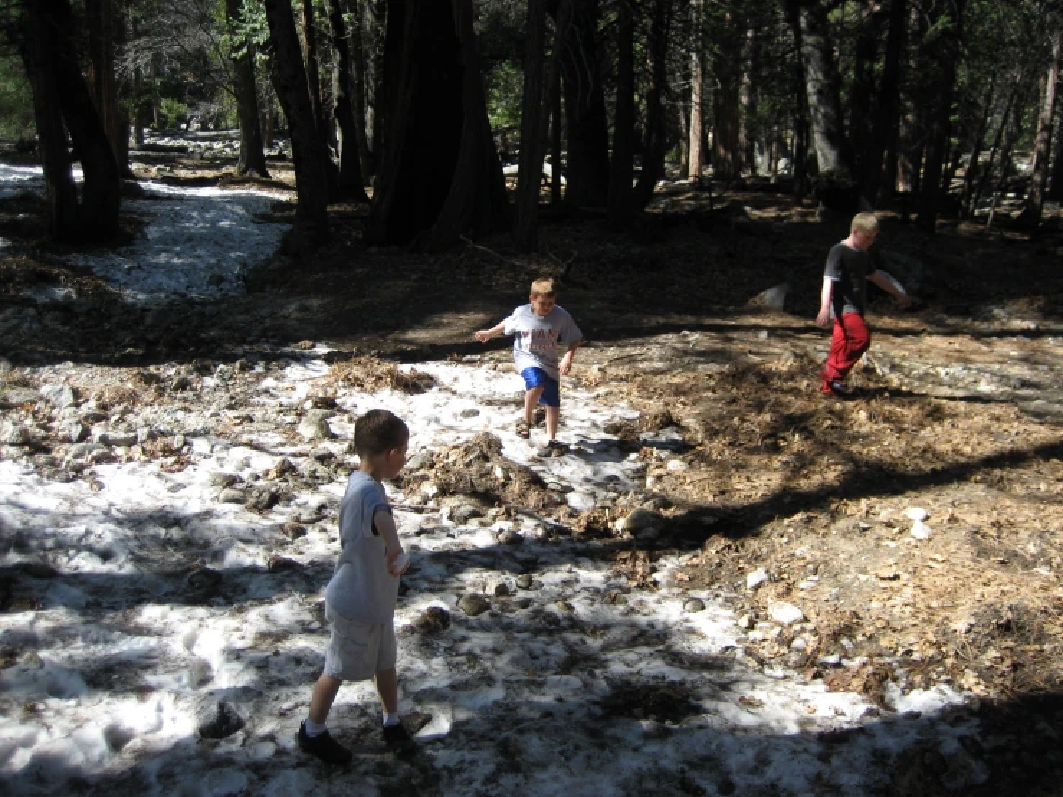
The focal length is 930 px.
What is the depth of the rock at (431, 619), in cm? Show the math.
Edge pixels: (415, 621), (450, 621)
Real size ≈ 18.0 cm
Size in the image = 450 - 415 = 35 px
Distance = focal length · real size / size in the image = 930 · 18.0 / 35 = 478.3 cm
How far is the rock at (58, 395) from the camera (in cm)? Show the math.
Edge pixels: (39, 393), (75, 393)
Real size ≈ 28.7 cm
Size in the image = 75 - 39 = 36 px
Distance = focal length · real size / size in the image = 930 · 28.7 / 36 = 741.4 cm
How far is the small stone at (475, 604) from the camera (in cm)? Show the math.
Edge pixels: (456, 604), (489, 604)
Real size ≈ 17.9 cm
Size in the image = 489 - 456 = 33 px
Distance = focal length · real size / size in the image = 930 · 17.9 / 33 = 504.5 cm
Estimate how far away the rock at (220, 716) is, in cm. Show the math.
Edge pixels: (199, 736), (237, 710)
Real size ≈ 19.2 cm
Size in the image = √((237 - 199)² + (736 - 710)²) = 46 px
Distance = focal length · real size / size in the image = 930 · 19.2 / 46 = 388.2 cm
